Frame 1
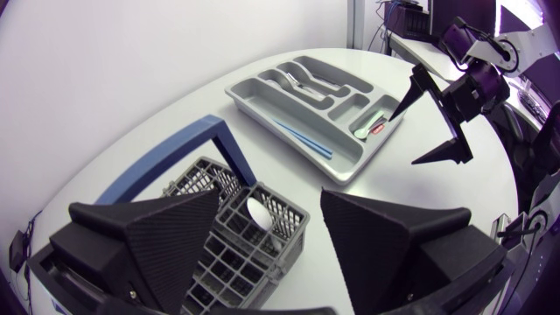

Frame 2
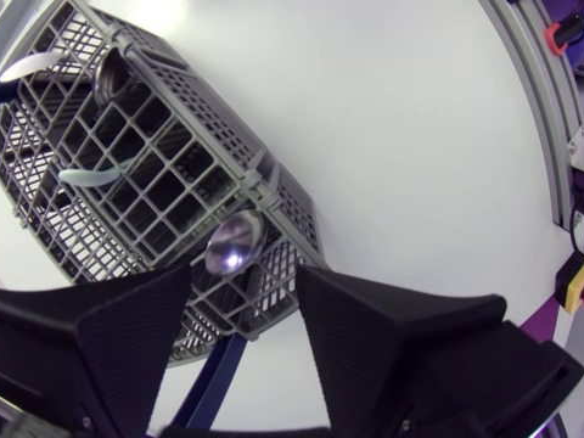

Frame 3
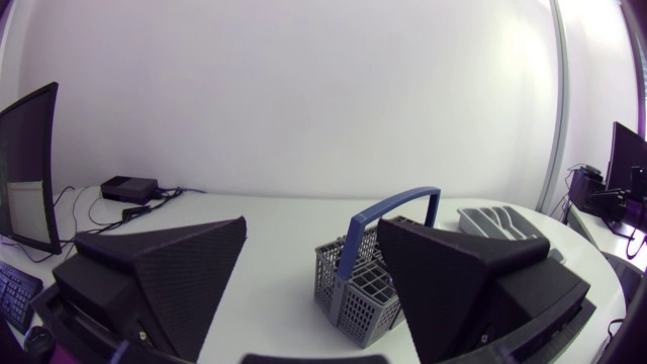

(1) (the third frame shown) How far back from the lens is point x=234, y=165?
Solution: Around 29.8 in
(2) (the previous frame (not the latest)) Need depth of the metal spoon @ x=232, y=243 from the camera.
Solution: Around 4.5 in
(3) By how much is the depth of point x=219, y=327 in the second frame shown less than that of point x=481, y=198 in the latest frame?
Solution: 28.4 in
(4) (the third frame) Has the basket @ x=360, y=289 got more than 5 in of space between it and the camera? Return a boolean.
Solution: True
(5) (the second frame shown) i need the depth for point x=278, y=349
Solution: Around 12.5 in
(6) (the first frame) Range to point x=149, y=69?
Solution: Around 19.2 in
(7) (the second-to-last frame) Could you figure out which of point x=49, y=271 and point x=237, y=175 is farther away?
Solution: Point x=49, y=271
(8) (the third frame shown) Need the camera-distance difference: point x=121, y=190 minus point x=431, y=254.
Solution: Around 21.1 in
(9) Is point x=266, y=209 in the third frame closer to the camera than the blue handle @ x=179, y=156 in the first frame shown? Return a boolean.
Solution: False
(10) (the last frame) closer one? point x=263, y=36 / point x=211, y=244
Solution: Point x=211, y=244
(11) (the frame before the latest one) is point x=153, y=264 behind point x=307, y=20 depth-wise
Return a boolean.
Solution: False
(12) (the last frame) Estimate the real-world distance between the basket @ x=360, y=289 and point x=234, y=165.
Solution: Around 24.4 in
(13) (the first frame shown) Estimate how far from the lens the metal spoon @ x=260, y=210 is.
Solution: Around 6.5 in
